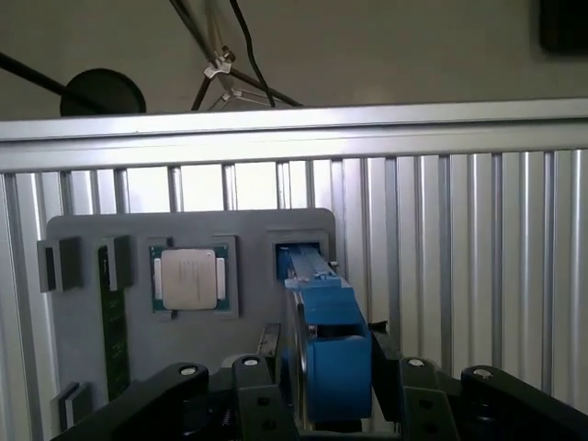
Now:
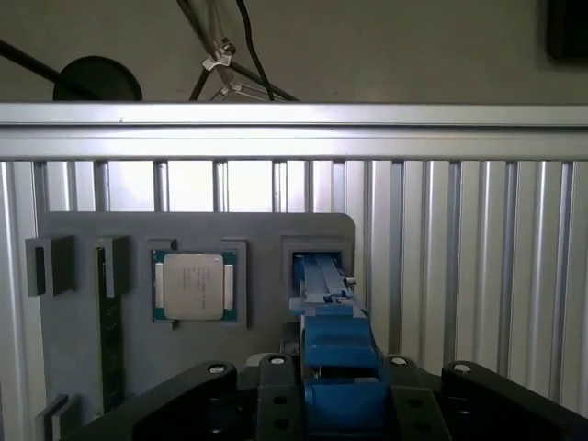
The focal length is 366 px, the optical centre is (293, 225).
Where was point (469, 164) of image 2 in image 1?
[458, 158]
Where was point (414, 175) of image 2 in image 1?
[407, 170]
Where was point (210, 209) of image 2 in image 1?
[221, 209]
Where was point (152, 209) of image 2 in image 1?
[167, 211]
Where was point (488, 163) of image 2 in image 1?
[475, 155]
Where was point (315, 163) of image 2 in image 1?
[315, 162]
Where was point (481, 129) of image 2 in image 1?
[468, 125]
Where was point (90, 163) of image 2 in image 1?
[110, 170]
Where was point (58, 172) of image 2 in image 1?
[82, 180]
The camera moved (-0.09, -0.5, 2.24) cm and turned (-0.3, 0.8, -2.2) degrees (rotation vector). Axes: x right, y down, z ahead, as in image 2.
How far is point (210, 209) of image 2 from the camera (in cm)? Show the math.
In image 1: (221, 209)
Lens distortion: small
With the camera's turn undone = (221, 209) rotated by (0.3, -0.8, 2.2) degrees = (216, 204)
Shift in x = 216 - 210 = 6 px, too small to triangulate
Depth by eye ≈ 24.5 cm
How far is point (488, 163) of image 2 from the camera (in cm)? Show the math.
In image 1: (475, 155)
Lens distortion: small
With the camera's turn undone = (475, 155) rotated by (0.3, -0.8, 2.2) degrees = (471, 160)
Shift in x = 471 - 488 = -17 px
Pixels from centre = 471 - 293 = 178 px
Depth = (focal length * move right - pixels from centre * move ahead) / shift = (366 * (-0.09) - 178 * 2.24) / (-17) = (-32.94 - 398.72) / (-17) = -431.66 / (-17) = 25.4 cm
